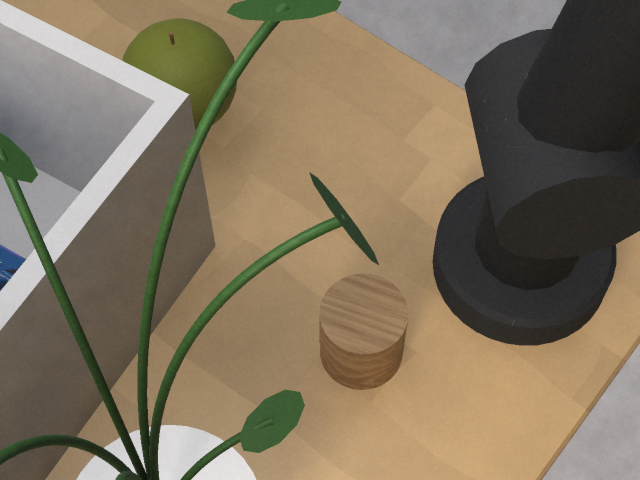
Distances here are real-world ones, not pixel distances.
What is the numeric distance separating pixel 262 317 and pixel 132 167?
17.9 cm

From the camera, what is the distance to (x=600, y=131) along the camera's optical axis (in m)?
0.560

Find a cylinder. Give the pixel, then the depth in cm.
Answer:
(362, 331), 67.2 cm

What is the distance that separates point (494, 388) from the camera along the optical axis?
0.715 m

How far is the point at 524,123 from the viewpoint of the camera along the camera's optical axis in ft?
1.939

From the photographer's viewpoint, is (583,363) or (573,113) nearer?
(573,113)

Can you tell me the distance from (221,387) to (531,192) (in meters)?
0.247

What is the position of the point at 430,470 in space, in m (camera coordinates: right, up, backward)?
(0.066, -0.139, -0.690)

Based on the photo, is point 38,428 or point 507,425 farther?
point 507,425

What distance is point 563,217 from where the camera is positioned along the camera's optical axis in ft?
1.974

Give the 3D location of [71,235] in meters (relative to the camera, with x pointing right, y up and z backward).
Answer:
(-0.124, 0.002, -0.574)

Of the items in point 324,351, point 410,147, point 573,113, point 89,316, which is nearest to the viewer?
point 573,113

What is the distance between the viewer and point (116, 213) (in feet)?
1.982

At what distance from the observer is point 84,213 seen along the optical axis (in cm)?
58.0

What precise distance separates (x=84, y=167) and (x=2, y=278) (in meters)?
0.126

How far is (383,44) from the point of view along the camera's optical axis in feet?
2.776

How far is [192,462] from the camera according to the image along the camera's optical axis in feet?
1.958

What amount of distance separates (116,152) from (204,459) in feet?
0.557
